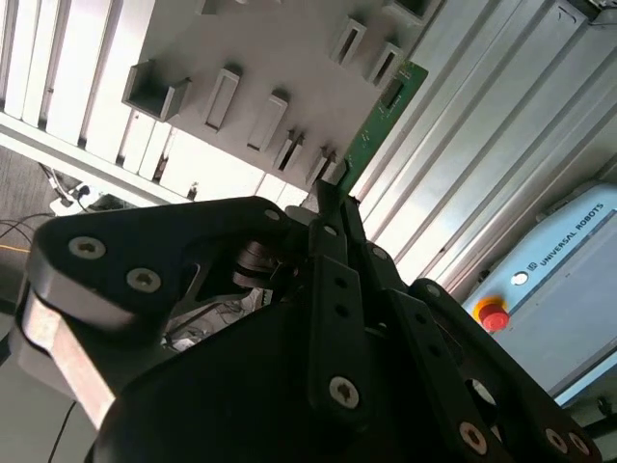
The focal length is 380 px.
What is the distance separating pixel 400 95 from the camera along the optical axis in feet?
0.504

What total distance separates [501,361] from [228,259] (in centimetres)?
8.0

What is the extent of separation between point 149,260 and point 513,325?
0.470 metres

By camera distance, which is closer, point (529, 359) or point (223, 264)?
point (223, 264)

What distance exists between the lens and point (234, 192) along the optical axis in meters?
0.408

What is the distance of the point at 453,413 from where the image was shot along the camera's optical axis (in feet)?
0.230

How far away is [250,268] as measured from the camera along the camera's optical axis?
0.376ft

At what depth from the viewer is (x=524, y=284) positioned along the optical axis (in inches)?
16.02

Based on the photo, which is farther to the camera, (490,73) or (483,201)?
(483,201)

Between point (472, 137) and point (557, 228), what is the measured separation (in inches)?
4.85

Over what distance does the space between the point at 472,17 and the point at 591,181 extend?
0.654 feet

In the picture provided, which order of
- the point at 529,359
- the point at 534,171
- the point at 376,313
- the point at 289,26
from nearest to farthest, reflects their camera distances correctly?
1. the point at 376,313
2. the point at 289,26
3. the point at 534,171
4. the point at 529,359

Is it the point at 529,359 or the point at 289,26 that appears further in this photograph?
the point at 529,359

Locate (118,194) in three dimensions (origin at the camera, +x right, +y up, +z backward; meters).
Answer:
(-0.204, 0.037, -0.409)

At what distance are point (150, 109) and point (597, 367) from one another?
0.605 metres

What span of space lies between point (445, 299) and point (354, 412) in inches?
2.79

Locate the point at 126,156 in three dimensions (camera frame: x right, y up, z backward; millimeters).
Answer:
(-186, 74, -391)

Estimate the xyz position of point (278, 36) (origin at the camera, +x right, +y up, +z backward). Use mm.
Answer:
(-25, 164, -324)

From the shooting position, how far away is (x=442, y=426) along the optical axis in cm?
6.7

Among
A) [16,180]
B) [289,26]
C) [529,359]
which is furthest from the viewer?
[16,180]

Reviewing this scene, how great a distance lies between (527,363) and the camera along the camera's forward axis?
48.0 cm

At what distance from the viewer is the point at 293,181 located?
15.36 inches

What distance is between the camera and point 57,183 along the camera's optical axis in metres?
1.274
